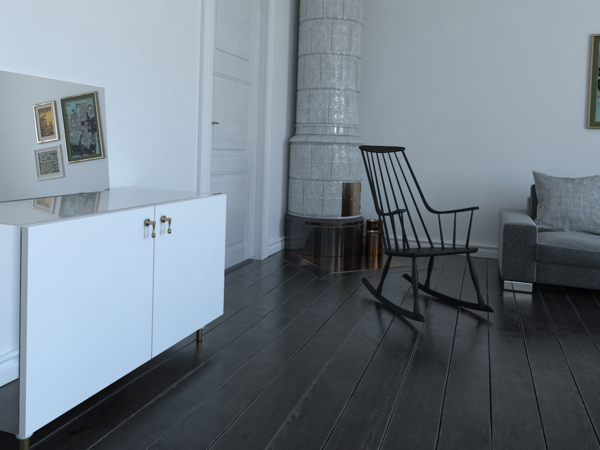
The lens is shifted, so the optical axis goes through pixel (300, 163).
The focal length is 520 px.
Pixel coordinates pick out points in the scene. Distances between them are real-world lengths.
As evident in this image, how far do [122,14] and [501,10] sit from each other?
3502 mm

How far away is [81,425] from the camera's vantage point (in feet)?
5.84

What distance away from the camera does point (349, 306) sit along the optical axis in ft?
10.5

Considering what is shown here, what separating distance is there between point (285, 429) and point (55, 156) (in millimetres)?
1450

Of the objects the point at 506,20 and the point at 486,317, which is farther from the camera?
the point at 506,20

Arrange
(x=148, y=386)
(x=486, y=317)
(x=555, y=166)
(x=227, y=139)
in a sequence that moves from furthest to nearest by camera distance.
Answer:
(x=555, y=166)
(x=227, y=139)
(x=486, y=317)
(x=148, y=386)

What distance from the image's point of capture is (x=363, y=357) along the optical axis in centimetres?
243

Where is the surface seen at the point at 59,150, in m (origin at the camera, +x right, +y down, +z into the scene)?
(-1.05, -0.06, 2.24)

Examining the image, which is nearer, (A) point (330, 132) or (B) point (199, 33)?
(B) point (199, 33)

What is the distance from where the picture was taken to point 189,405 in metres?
1.94

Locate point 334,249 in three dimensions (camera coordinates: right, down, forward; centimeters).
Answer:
(31, 77, 463)

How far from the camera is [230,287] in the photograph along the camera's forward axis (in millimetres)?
3536

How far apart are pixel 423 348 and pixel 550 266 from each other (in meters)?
1.53

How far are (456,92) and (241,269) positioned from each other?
2.58m

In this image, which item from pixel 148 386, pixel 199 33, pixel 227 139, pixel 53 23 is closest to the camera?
pixel 148 386

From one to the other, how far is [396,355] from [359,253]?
2342mm

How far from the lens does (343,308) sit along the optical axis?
10.3 feet

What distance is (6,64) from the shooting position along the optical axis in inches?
79.4

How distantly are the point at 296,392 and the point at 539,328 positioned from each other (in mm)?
1605

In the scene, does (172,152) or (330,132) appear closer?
(172,152)

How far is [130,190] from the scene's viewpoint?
668 cm

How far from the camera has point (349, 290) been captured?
11.7ft

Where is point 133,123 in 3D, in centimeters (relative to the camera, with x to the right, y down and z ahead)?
(-89, -21, 276)
